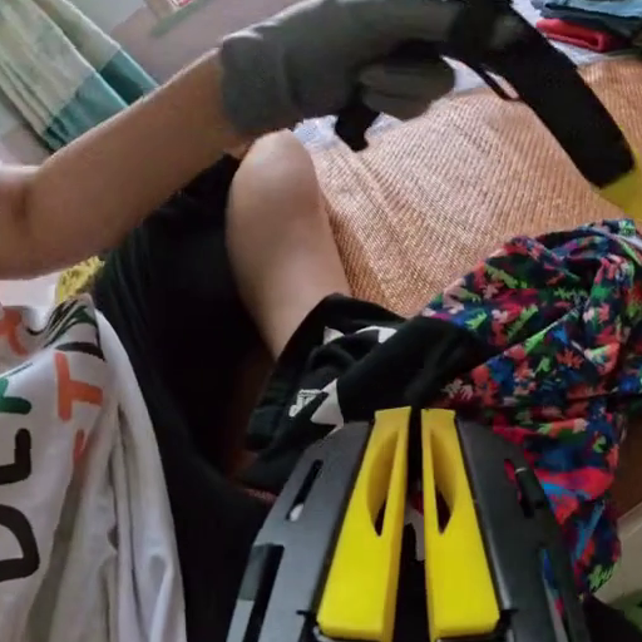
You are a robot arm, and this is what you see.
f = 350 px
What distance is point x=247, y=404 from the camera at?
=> 50.4 centimetres
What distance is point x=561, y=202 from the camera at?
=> 44.3 centimetres
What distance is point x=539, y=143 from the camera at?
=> 53.5 centimetres
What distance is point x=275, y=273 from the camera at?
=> 48.1 centimetres
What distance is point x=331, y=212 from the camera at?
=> 63.6 centimetres
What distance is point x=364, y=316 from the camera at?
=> 38.3 centimetres
